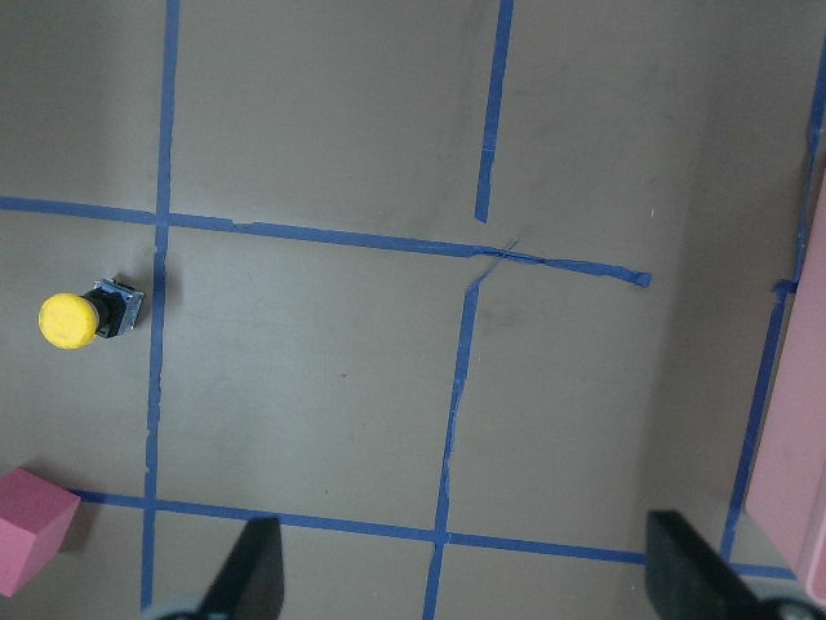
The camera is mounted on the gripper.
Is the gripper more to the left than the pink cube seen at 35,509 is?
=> no
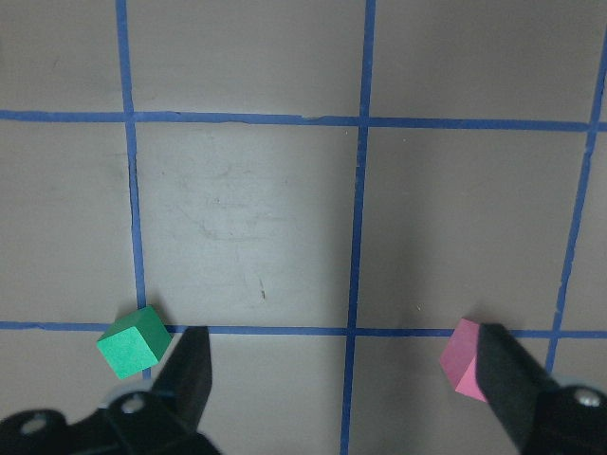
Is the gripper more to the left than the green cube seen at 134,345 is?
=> no
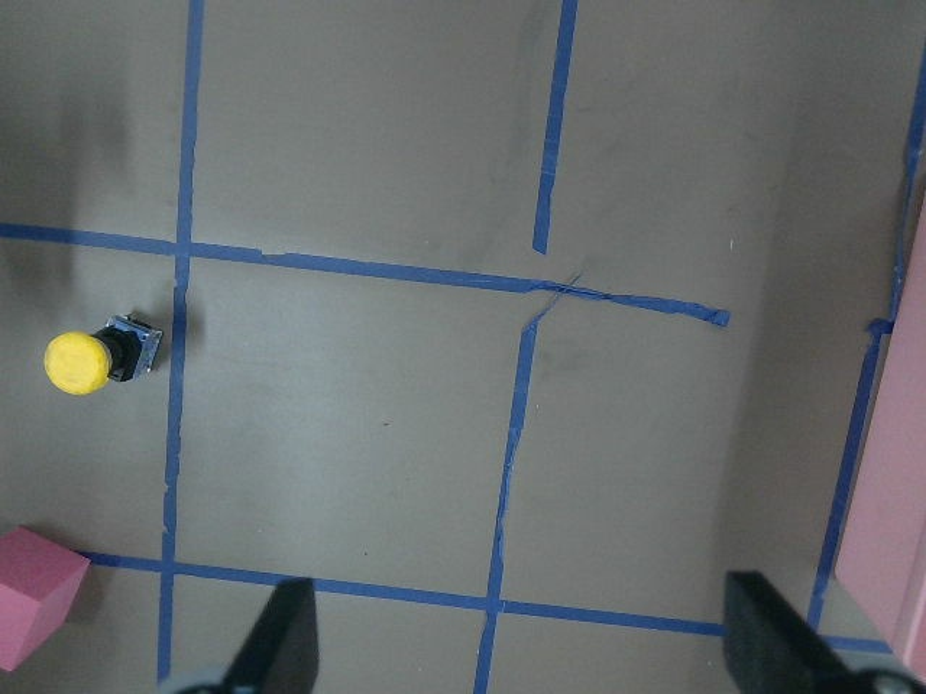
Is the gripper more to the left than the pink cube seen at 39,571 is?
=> no
